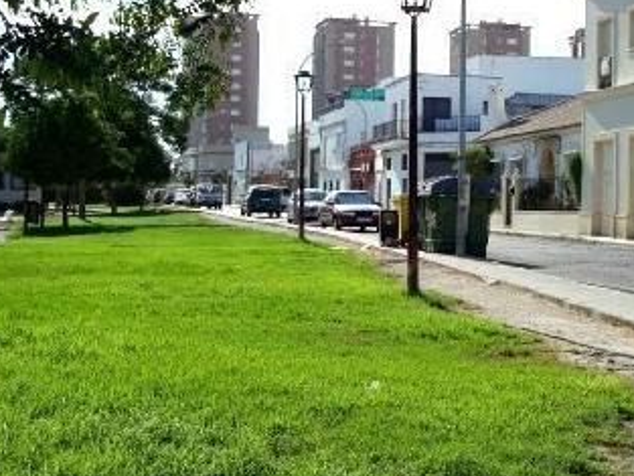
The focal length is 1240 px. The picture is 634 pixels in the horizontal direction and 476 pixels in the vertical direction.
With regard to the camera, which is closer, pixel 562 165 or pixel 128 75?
pixel 128 75

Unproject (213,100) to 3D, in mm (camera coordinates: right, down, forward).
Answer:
(-753, -1011, 9159)

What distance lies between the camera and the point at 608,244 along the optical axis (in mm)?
36776

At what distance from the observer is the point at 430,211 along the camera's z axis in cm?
3028

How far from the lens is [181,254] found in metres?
25.9

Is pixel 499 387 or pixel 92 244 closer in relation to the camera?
pixel 499 387

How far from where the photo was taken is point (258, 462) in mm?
6121

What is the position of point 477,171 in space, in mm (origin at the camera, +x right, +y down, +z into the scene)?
(6969, -2905, 53649)

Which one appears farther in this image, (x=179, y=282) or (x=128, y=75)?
(x=179, y=282)

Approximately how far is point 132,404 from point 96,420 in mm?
581

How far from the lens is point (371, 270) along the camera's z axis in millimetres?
22551

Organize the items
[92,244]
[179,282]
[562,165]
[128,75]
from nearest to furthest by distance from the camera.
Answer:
1. [128,75]
2. [179,282]
3. [92,244]
4. [562,165]

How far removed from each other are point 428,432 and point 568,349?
4941mm

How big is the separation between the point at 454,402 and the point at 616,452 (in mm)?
1230

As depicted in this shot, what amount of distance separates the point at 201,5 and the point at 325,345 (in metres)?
4.37

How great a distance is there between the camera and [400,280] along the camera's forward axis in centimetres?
2036

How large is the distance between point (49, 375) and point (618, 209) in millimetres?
33527

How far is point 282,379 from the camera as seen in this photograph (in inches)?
335

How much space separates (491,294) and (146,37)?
11767mm

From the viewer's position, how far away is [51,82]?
12.6ft

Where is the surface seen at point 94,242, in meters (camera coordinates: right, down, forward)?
(-5.76, 0.09, 33.06)

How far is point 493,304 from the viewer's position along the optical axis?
16453 mm

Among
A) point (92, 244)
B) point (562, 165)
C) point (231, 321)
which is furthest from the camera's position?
point (562, 165)
